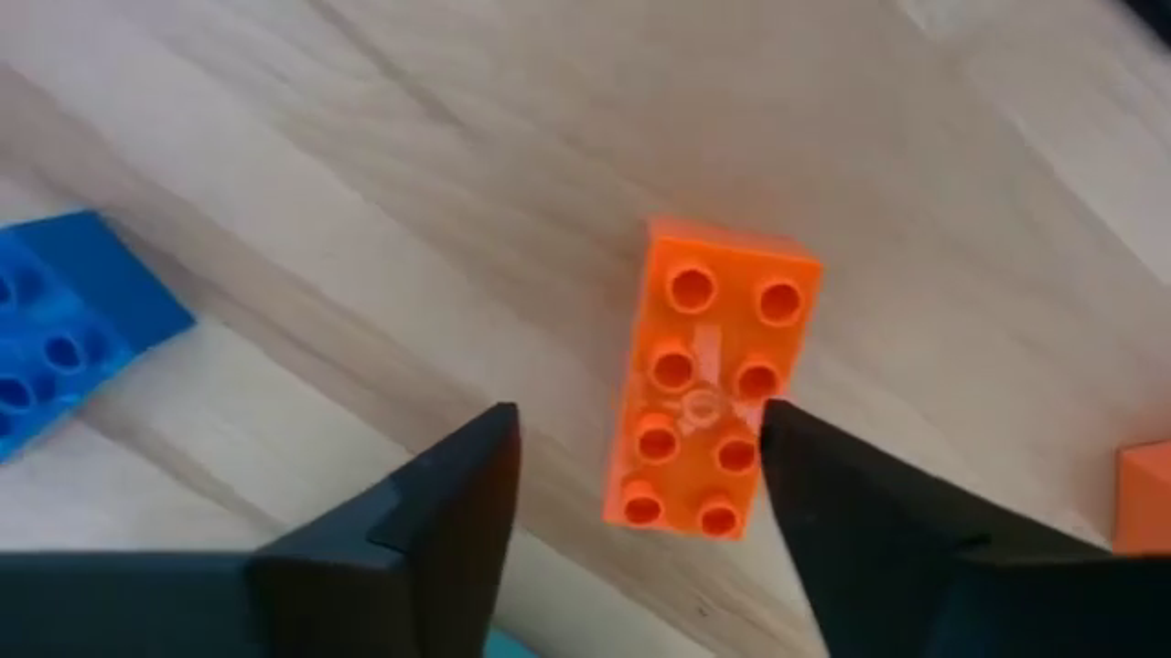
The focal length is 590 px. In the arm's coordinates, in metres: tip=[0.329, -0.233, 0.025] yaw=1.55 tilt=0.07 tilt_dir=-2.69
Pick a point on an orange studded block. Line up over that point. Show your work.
Orange studded block: at (710, 393)
Spot straight below the gripper: (640, 402)
Error right in the image ≈ 0.015 m
Error up in the image ≈ 0.002 m
Image right, in the arm's axes = (cos(yaw), sin(yaw)) = (cos(1.55), sin(1.55)) = (0.021, 1.000)
Image up, in the arm's axes = (-sin(yaw), cos(yaw)) = (-1.000, 0.021)
Move = error right * image right + error up * image up = 0.015 * (0.021, 1.000) + 0.002 * (-1.000, 0.021) = (-0.002, 0.015) m
New position = tip + move = (0.329, -0.233) + (-0.002, 0.015) = (0.327, -0.218) m
Length of the move = sqrt((-0.002)^2 + 0.015^2) = 0.015 m
Lined up already (within 0.02 m)? 0.015 < 0.02, so yes
